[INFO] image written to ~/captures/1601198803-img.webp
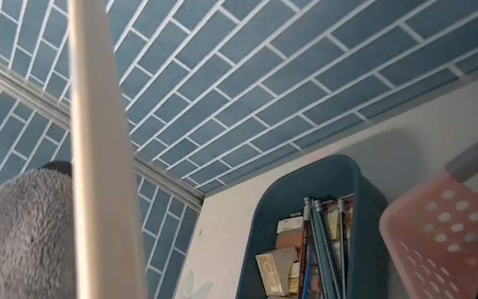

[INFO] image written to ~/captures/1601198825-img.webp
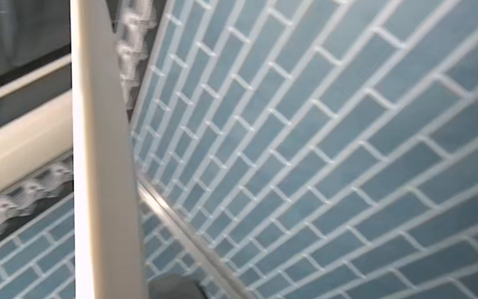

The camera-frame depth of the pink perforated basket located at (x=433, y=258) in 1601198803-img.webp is 40.4 cm.
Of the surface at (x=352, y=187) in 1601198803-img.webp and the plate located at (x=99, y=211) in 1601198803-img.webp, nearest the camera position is the plate located at (x=99, y=211) in 1601198803-img.webp.
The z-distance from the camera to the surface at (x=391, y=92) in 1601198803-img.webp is 59.8 cm.
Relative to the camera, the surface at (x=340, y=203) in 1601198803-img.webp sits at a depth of 53.0 cm.
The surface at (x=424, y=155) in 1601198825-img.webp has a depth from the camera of 57.7 cm.
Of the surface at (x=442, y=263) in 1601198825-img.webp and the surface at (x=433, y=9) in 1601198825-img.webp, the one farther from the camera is the surface at (x=442, y=263) in 1601198825-img.webp.
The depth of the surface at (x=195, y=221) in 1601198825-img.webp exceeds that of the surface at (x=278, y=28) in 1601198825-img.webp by 33.4 cm.
